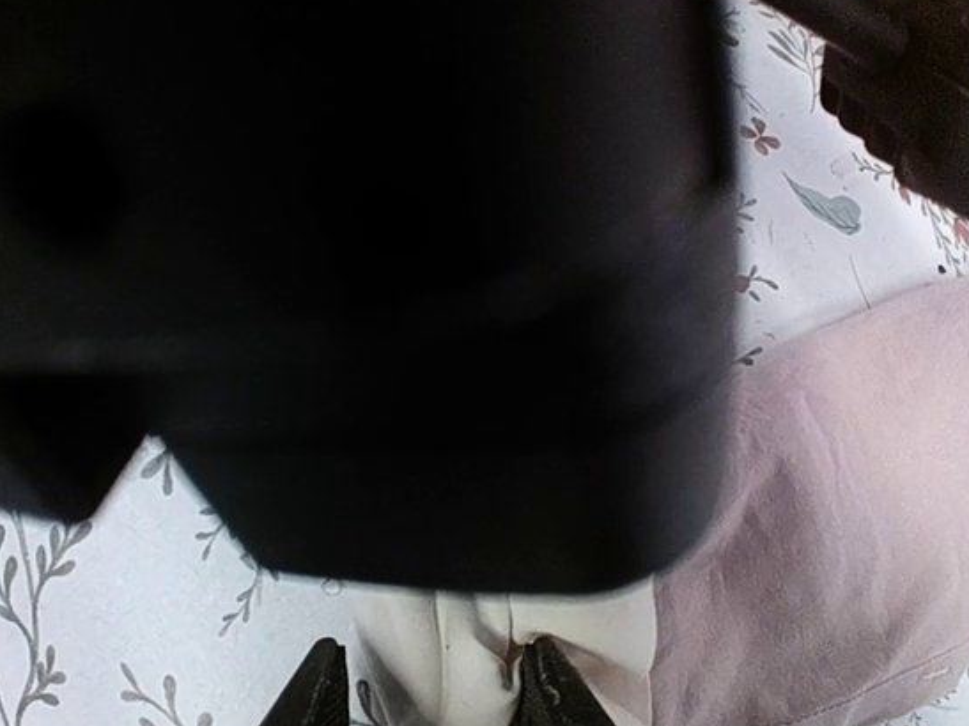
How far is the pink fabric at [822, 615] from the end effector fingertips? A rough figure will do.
About 0.08 m
